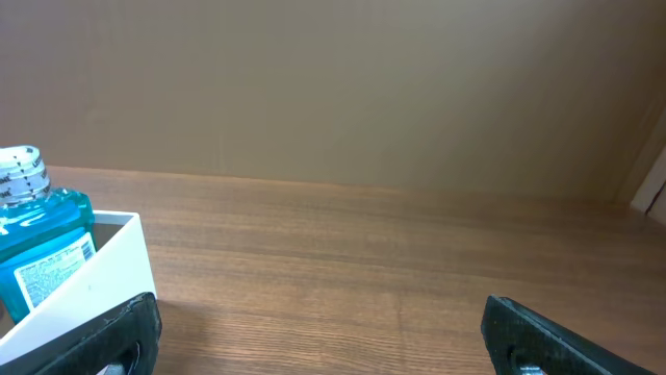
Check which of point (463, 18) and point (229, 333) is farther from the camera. point (463, 18)
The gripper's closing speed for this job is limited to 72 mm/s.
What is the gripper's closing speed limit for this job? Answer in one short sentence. The gripper's closing speed limit is 72 mm/s.
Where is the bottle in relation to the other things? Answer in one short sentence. The bottle is in the open white box on the left, which is on the wooden surface.
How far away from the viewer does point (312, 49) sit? 53.7 centimeters
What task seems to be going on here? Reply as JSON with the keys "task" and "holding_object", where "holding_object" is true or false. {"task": "moving a bottle into or out of a box", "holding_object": false}
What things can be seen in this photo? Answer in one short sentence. A bottle of blue-green liquid with a clear cap, a white box, a wooden surface, a plain wall and two dark gripper fingers are in view.
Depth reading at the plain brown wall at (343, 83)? 55.9 centimeters
